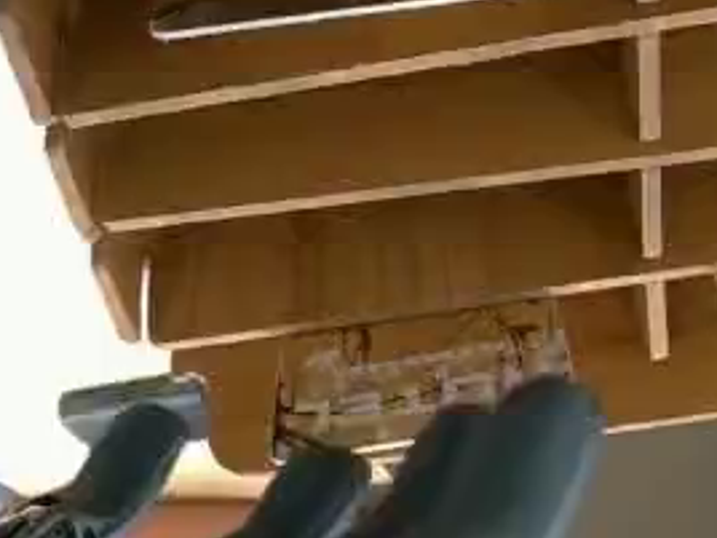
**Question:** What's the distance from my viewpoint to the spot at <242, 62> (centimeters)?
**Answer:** The spot at <242, 62> sits about 19.8 centimeters away.

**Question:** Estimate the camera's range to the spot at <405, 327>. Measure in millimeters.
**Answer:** It's about 224 millimeters away.

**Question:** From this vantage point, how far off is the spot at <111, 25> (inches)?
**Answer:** About 8.1 inches.

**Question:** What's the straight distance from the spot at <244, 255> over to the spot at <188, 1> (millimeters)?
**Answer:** Around 89 millimeters.

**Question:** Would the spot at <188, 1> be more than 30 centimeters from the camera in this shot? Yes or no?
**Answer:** no

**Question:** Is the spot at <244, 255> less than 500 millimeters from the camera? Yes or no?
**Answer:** yes

